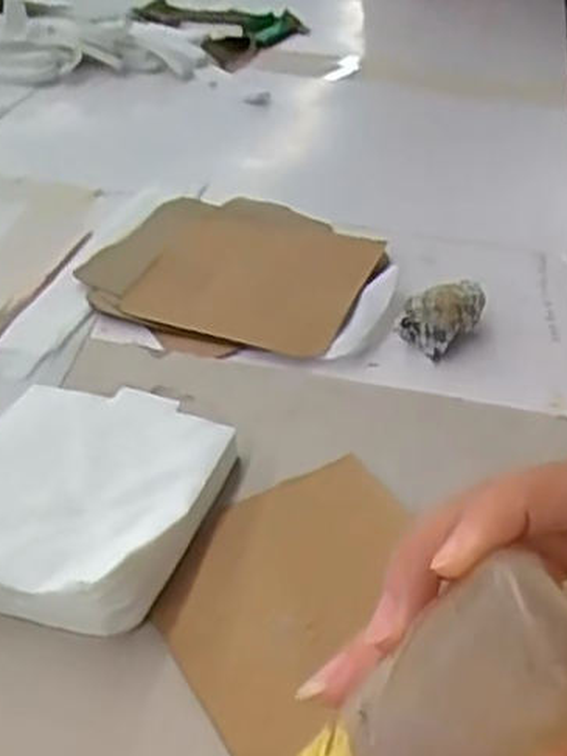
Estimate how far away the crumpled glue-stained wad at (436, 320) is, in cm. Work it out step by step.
Edges: (408, 343), (477, 283)
Real span ≈ 5.4 cm
Span in the image = sqrt((477 - 408)^2 + (343 - 283)^2) = 91 px
Focal length ≈ 950 px
Distance = focal length * real span / span in the image = 950 * 5.4 / 91 = 56.4 cm
